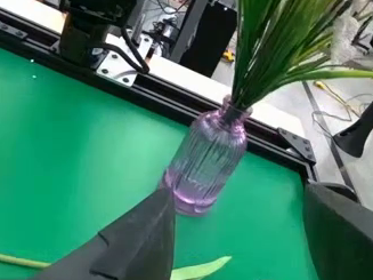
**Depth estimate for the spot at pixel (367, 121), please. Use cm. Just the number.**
285.6

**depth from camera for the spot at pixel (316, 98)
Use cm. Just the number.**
355.7

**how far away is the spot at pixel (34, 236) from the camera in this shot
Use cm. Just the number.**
30.2

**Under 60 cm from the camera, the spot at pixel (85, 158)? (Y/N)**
Y

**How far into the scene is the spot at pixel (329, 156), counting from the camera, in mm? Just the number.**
2684

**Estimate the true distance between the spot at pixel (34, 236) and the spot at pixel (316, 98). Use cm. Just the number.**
357.0

